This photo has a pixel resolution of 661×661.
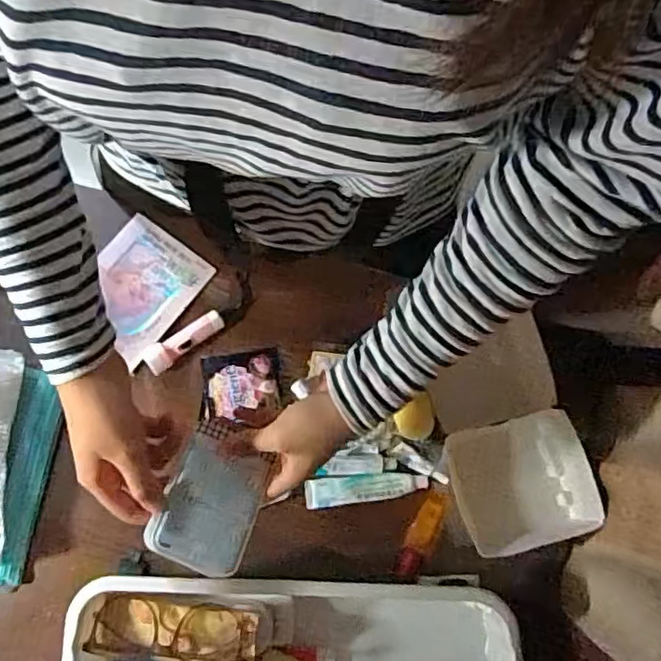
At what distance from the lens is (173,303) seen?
0.65 metres

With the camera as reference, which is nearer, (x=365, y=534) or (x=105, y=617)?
(x=105, y=617)

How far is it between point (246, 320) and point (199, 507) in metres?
0.26

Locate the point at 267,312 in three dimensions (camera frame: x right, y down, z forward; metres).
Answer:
(-0.072, -0.016, 0.661)

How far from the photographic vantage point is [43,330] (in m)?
0.38

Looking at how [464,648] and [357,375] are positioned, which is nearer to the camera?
[357,375]

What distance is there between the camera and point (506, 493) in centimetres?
62.4

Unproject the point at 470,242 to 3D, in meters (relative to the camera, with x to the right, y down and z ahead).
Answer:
(0.084, -0.052, 0.399)

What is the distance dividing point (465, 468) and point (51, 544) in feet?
1.39

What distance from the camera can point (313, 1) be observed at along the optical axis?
209 mm

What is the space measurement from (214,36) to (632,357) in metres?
0.62

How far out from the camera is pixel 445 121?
248 mm

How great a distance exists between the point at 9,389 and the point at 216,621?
302 mm

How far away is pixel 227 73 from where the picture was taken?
0.24 meters

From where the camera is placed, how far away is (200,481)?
0.44 m

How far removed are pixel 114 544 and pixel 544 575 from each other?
0.44 metres

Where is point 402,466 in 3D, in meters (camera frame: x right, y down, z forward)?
(0.068, 0.140, 0.618)

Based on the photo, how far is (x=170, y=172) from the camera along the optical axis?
488 mm

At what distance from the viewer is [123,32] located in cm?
22.6

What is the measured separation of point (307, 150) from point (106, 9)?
0.317ft

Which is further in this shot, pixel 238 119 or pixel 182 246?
pixel 182 246

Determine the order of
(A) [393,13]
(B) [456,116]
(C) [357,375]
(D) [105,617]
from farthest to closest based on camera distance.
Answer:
(D) [105,617], (C) [357,375], (B) [456,116], (A) [393,13]

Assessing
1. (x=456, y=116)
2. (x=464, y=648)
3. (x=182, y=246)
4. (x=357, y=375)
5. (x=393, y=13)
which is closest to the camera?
(x=393, y=13)
